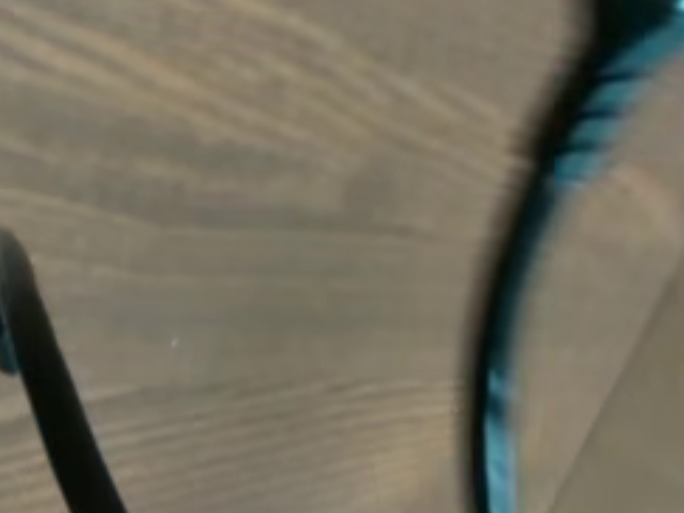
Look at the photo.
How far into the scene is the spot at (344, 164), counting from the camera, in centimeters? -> Maybe 43 cm.
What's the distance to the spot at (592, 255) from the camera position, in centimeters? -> The camera is 71 cm from the spot at (592, 255).
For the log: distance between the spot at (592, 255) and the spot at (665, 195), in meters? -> Looks like 0.11 m.
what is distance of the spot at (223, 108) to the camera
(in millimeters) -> 356 mm from the camera.
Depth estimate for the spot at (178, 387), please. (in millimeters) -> The spot at (178, 387) sits about 401 mm away.
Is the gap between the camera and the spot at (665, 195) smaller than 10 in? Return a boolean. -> false
